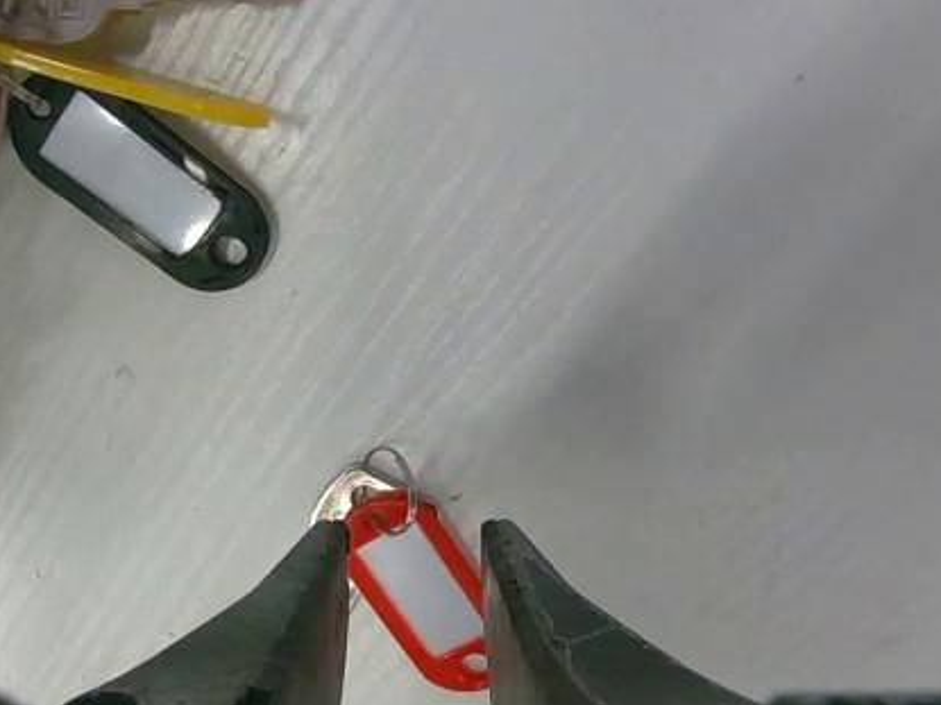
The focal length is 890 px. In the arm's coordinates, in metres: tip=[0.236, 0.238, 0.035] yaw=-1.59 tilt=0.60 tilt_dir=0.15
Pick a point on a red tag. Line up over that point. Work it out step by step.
Red tag: at (409, 567)
Spot straight below the gripper: (431, 482)
Offset right in the picture ≈ -0.005 m
Offset up in the picture ≈ -0.018 m
Picture right, in the arm's axes = (cos(yaw), sin(yaw)) = (cos(-1.59), sin(-1.59)) = (-0.019, -1.000)
Picture up, in the arm's axes = (-sin(yaw), cos(yaw)) = (1.000, -0.019)
Move = offset right * picture right + offset up * picture up = -0.005 * (-0.019, -1.000) + (-0.018) * (1.000, -0.019) = (-0.018, 0.005) m
New position = tip + move = (0.236, 0.238) + (-0.018, 0.005) = (0.218, 0.243) m
Length of the move = sqrt((-0.018)^2 + 0.005^2) = 0.019 m
Lined up before the move (within 0.02 m)? 0.019 < 0.02, so yes
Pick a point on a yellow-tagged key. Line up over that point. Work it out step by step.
Yellow-tagged key: at (51, 60)
Spot straight below the gripper: (431, 482)
Offset right in the picture ≈ -0.057 m
Offset up in the picture ≈ 0.076 m
Picture right, in the arm's axes = (cos(yaw), sin(yaw)) = (cos(-1.59), sin(-1.59)) = (-0.019, -1.000)
Picture up, in the arm's axes = (-sin(yaw), cos(yaw)) = (1.000, -0.019)
Move = offset right * picture right + offset up * picture up = -0.057 * (-0.019, -1.000) + 0.076 * (1.000, -0.019) = (0.077, 0.056) m
New position = tip + move = (0.236, 0.238) + (0.077, 0.056) = (0.313, 0.294) m
Length of the move = sqrt(0.077^2 + 0.056^2) = 0.095 m
Lined up before the move (within 0.02 m)? 0.095 >= 0.02, so no
